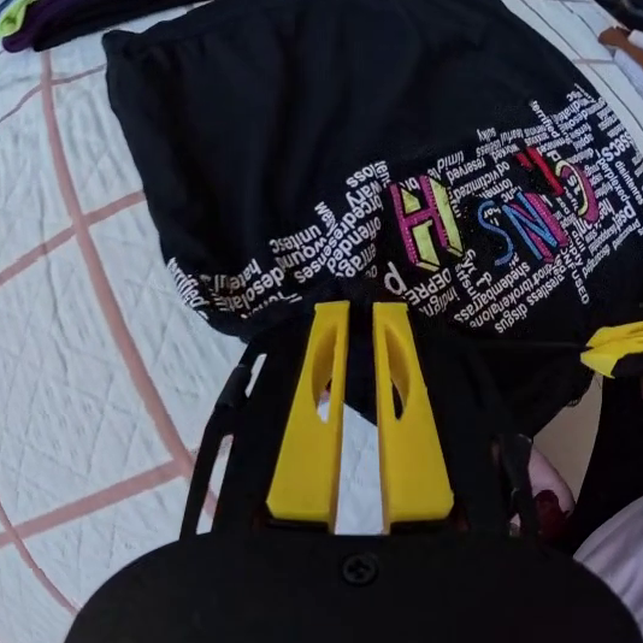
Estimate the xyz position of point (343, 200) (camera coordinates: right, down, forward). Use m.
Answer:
(0.017, -0.099, 0.264)

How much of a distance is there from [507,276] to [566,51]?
1.863ft

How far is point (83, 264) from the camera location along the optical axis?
258mm

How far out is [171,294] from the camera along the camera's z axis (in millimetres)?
262

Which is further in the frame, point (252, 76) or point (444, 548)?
point (252, 76)

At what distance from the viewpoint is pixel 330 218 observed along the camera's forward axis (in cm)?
27.3

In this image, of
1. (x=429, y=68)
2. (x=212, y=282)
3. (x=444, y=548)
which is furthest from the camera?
(x=429, y=68)

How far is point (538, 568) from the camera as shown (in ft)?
0.138

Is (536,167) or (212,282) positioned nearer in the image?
(212,282)

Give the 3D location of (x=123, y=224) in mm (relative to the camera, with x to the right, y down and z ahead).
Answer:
(-180, -85, 267)

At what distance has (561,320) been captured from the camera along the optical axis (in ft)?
0.987

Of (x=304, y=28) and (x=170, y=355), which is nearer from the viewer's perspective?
(x=170, y=355)

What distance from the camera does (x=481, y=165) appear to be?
1.004 ft

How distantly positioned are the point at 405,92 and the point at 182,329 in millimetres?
305

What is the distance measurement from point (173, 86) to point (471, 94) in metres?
0.343

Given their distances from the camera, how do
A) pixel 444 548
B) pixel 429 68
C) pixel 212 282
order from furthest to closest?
pixel 429 68
pixel 212 282
pixel 444 548

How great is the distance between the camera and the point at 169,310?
25.9 centimetres

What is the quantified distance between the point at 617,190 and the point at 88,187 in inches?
25.62

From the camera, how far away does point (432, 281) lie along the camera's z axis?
0.911ft

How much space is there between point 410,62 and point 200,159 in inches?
9.50

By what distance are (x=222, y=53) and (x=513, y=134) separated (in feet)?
1.163

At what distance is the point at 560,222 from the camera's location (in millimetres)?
311

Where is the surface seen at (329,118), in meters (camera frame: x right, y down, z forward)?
(0.005, -0.200, 0.296)
